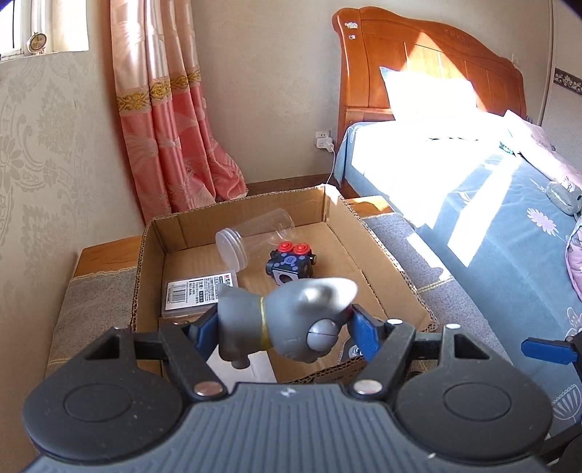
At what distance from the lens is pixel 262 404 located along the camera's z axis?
5.4 centimetres

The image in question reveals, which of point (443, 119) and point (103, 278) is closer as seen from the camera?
point (103, 278)

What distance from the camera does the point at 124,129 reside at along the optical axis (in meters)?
0.624

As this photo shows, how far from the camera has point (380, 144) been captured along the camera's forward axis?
1.023 m

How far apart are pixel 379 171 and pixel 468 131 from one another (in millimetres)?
744

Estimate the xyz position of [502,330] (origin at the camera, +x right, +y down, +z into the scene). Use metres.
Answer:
(0.552, 0.224, 0.505)

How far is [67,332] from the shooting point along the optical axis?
0.834 feet

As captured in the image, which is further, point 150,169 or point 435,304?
point 150,169

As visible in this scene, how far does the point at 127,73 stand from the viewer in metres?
0.517

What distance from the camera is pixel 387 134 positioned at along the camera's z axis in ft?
3.489

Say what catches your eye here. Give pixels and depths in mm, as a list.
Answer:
- cardboard box (386,255): 258 mm
- wall socket (322,140): 1418 mm
- bed (473,189): 737 mm

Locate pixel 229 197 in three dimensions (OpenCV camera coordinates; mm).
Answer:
(-250, -202, 1151)

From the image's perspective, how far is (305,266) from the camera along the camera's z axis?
29.2 centimetres

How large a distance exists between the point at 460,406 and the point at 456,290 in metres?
0.326

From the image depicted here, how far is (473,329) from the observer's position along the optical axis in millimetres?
264

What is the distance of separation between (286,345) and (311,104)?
4.625 feet

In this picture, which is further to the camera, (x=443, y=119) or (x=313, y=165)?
(x=313, y=165)

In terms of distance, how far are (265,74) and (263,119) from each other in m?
0.235
